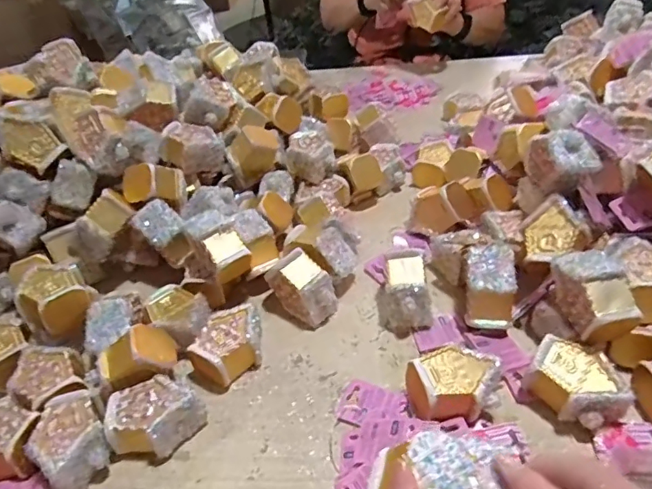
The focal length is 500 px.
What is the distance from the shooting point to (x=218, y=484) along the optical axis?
0.453 metres

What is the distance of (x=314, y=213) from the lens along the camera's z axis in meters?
0.647

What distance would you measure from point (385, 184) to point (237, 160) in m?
0.218

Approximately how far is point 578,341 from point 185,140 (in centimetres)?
52.8

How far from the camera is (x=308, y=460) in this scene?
0.462 meters

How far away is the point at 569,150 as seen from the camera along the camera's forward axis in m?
0.545

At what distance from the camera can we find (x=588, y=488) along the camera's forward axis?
24.6 centimetres

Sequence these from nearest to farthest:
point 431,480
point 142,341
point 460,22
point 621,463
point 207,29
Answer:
point 431,480, point 621,463, point 142,341, point 460,22, point 207,29

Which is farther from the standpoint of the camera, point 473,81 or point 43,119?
point 473,81

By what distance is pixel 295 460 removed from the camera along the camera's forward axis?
18.26 inches

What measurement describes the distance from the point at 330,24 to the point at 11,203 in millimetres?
898

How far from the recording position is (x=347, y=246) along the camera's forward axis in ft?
2.027

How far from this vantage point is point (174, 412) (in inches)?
18.16

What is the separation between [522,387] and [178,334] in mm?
353

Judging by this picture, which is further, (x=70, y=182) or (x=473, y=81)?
(x=473, y=81)

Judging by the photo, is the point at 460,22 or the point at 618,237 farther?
the point at 460,22

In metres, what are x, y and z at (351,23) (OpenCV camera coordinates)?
(0.063, -0.541, 1.233)

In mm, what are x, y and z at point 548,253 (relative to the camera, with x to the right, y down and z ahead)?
(235, 9, 532)

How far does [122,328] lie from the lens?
53.3 cm

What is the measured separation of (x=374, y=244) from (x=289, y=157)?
0.608ft

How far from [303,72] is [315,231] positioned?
37.3cm

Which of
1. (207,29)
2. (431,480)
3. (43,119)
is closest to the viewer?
(431,480)

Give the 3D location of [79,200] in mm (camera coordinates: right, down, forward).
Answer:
(-315, -56, 644)
